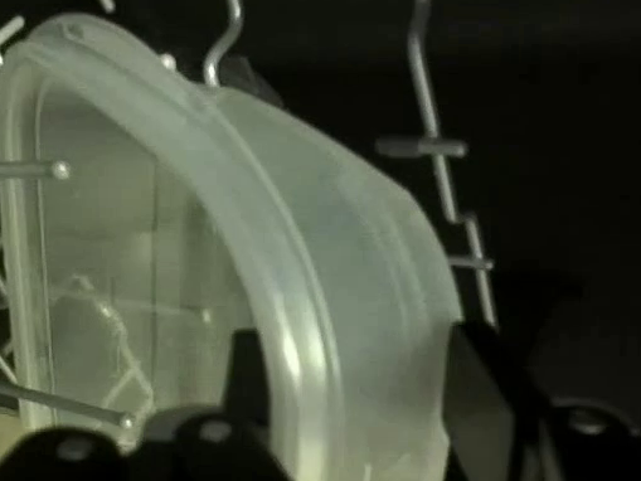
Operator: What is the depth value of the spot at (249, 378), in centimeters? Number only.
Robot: 14.3
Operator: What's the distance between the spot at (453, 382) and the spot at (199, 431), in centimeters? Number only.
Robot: 6.4
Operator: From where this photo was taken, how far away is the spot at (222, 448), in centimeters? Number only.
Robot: 12.0
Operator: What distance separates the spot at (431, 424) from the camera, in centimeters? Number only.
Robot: 17.1
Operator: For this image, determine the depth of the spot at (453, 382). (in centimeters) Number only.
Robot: 17.3
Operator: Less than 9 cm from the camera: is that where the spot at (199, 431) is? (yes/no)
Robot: No.
